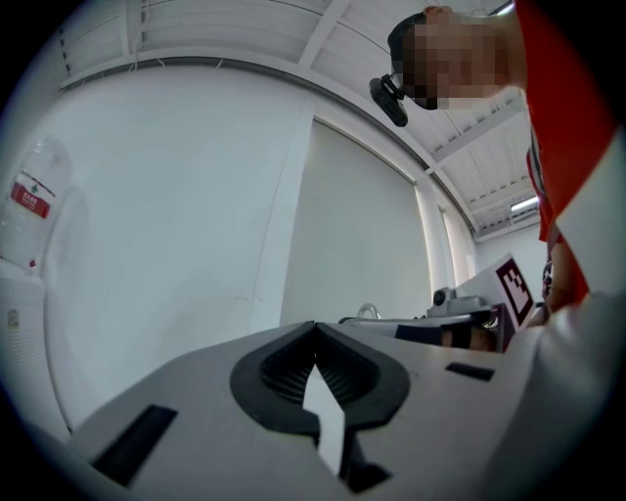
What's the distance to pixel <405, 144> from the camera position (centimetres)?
148.7 cm
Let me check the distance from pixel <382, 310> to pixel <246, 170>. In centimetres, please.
107.6 cm
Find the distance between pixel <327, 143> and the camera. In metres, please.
1.080 m
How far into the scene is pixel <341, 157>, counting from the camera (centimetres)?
110.8 cm
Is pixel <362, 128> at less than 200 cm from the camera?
Yes
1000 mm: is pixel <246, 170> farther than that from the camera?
No
